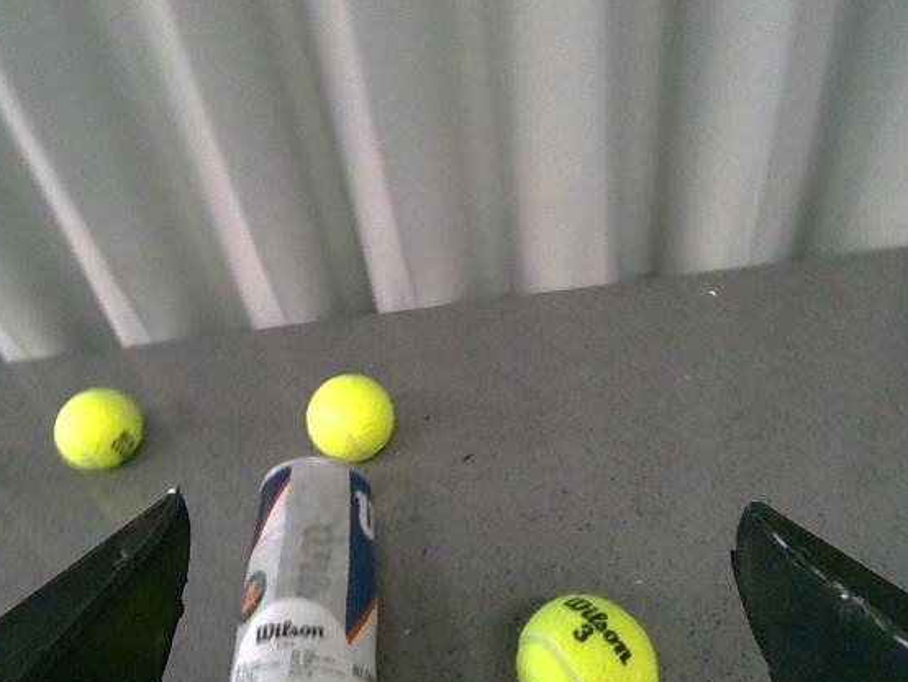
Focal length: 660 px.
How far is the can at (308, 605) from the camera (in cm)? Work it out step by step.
Actual size ≈ 7.3 cm
Opposite edges: (241, 605), (377, 606)
Apparent size = √((377 − 241)² + (606 − 605)²) = 136 px
Depth = focal length × actual size / apparent size = 660 × 7.3 / 136 = 35.4 cm
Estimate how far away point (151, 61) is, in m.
0.55
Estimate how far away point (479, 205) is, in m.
0.63
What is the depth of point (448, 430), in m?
0.53
